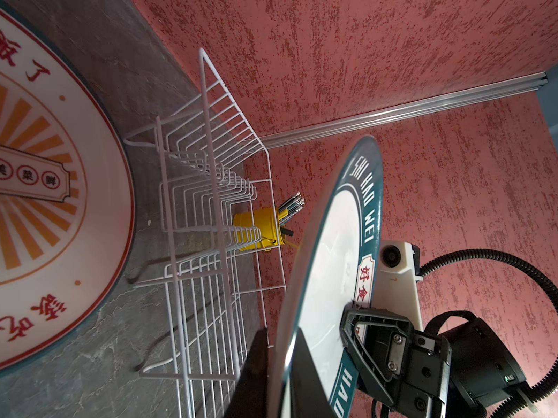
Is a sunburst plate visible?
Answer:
Yes
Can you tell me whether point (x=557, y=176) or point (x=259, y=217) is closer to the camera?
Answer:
Between point (x=557, y=176) and point (x=259, y=217), the one more in the foreground is point (x=259, y=217).
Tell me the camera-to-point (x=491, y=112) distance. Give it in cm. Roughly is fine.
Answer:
Point (x=491, y=112) is at a depth of 73cm.
